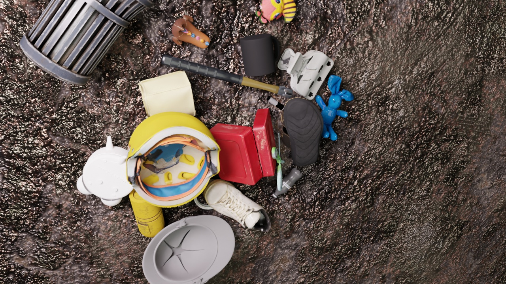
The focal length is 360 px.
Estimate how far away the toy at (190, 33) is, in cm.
81.8
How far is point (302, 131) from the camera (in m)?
0.96
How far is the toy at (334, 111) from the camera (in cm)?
102.3
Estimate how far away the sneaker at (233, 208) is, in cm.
101.8
